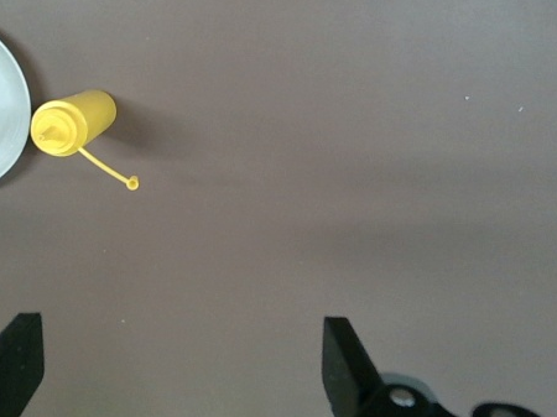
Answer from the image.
To face the yellow squeeze bottle at <68, 123> head-on, the hand should translate 10.9 centimeters to the left and 5.7 centimeters up.
The yellow squeeze bottle at <68, 123> is at a depth of 39.0 centimeters.
